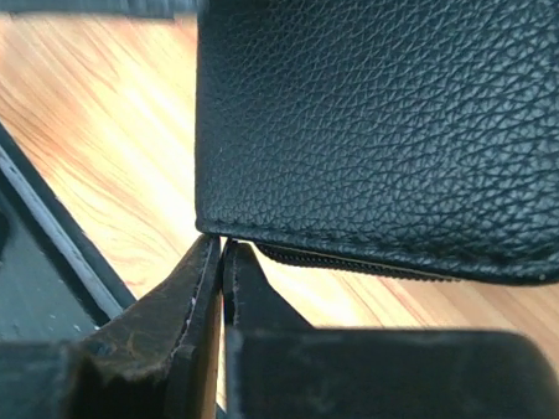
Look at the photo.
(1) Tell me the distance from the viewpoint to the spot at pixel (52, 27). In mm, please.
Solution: 250
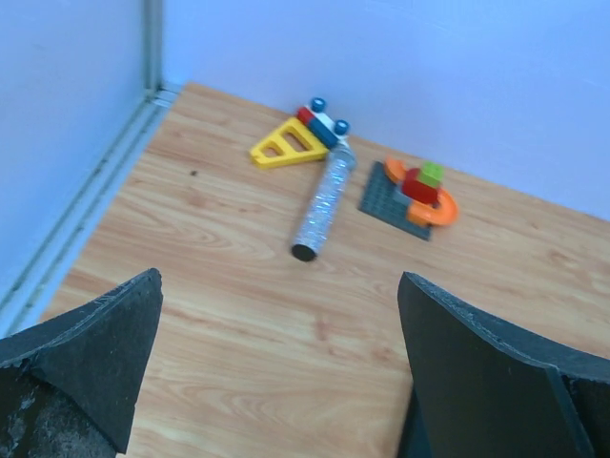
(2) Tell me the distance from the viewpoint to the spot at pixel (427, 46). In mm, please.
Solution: 663
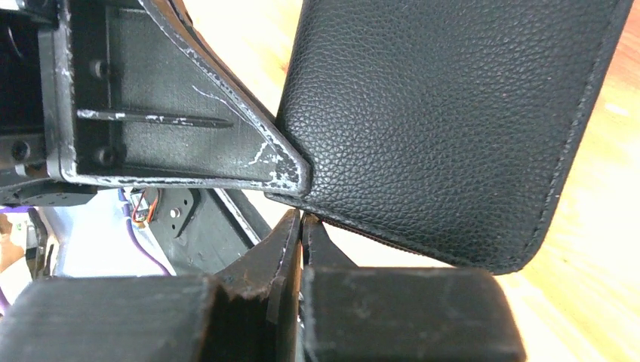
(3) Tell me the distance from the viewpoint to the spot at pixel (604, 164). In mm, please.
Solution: 153
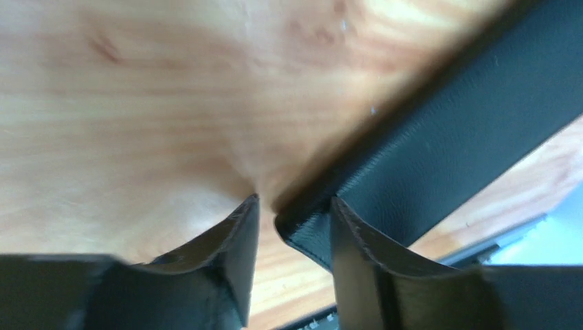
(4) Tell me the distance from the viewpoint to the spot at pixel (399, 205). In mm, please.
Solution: 194
